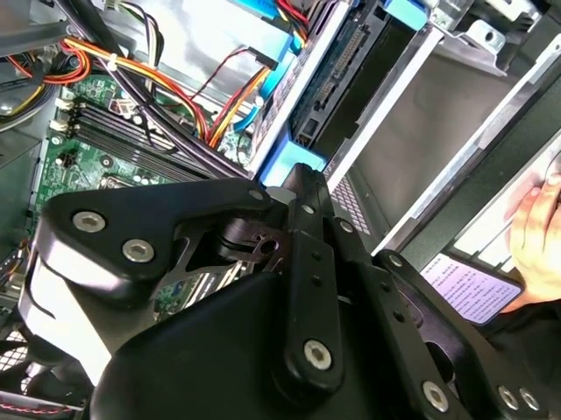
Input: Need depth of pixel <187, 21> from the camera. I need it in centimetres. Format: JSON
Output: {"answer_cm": 27.1}
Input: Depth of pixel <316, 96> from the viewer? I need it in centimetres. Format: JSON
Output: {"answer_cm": 15.9}
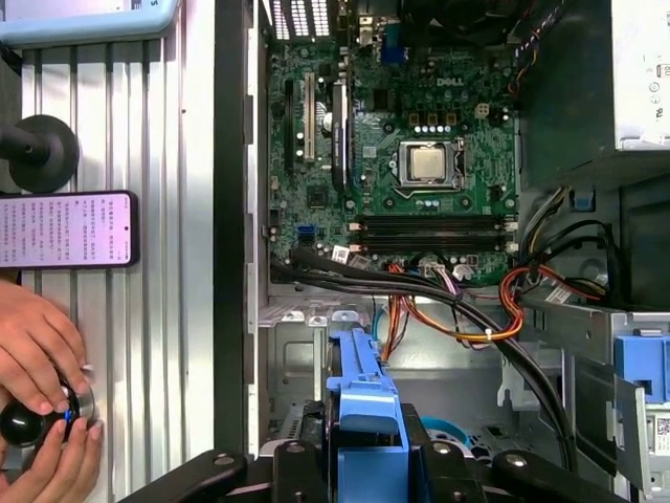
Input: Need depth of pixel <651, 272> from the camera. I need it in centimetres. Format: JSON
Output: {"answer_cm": 36.9}
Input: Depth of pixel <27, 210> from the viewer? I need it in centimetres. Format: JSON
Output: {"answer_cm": 42.8}
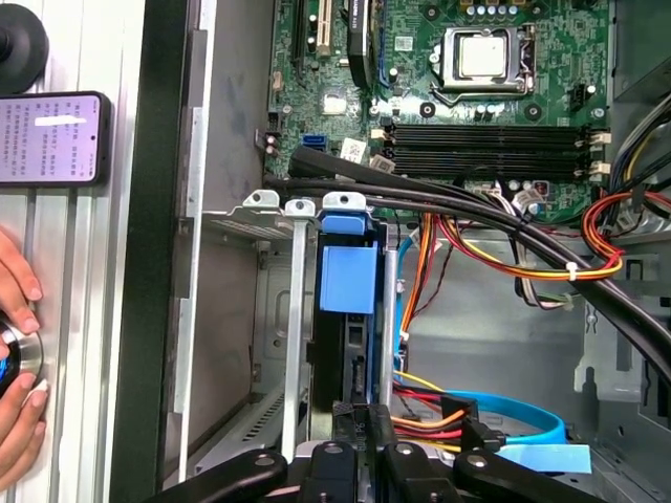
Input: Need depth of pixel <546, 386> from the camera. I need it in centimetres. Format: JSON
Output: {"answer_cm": 30.2}
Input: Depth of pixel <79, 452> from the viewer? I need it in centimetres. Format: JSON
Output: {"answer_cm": 34.2}
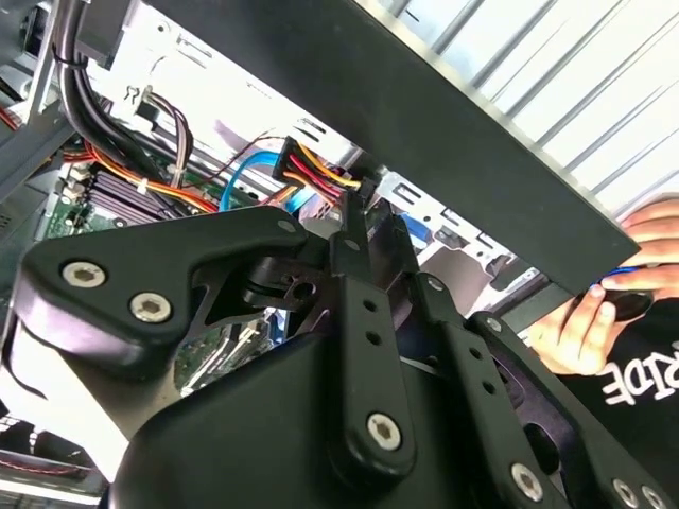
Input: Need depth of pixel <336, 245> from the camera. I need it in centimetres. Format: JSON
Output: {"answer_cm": 11.9}
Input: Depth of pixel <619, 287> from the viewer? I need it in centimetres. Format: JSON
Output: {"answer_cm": 38.9}
